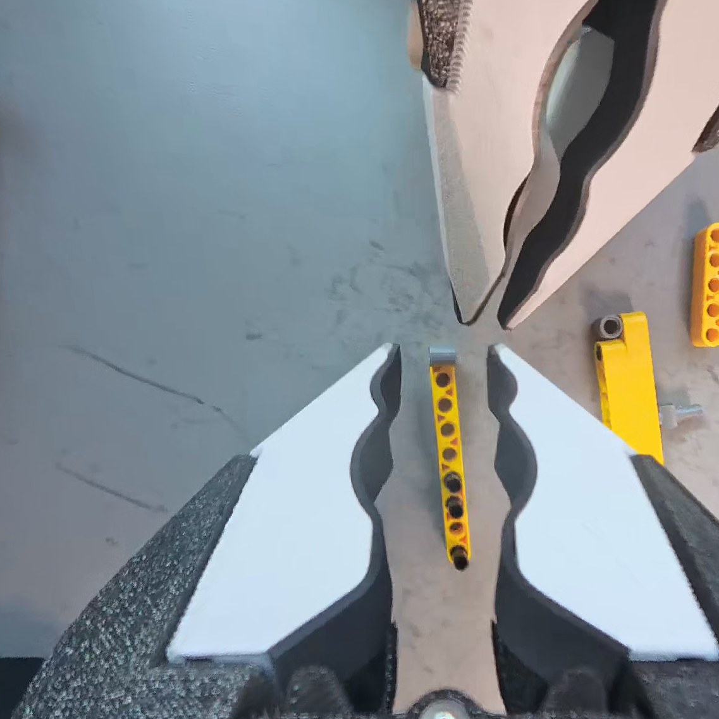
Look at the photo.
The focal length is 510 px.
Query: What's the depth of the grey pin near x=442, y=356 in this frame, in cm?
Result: Around 15.9 centimetres.
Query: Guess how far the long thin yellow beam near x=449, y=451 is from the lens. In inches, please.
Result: It's roughly 6.3 inches from the lens.
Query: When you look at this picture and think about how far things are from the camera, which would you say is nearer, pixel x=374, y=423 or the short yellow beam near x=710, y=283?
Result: Pixel x=374, y=423 is closest.
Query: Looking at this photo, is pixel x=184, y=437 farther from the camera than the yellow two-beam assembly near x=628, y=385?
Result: Yes
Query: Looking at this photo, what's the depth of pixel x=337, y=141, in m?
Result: That's 0.173 metres.
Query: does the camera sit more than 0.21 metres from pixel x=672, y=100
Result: No
